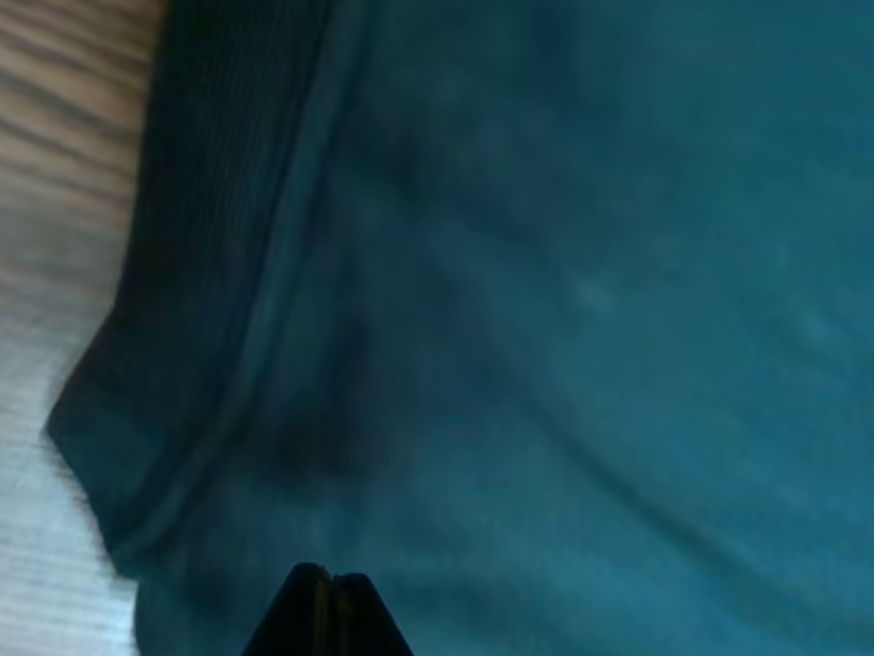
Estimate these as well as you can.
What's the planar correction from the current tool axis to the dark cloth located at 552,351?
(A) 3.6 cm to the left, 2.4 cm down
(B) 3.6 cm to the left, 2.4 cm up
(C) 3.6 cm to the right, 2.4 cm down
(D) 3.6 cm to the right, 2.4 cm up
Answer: D
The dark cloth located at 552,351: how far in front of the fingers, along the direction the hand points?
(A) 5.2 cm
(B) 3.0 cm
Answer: B
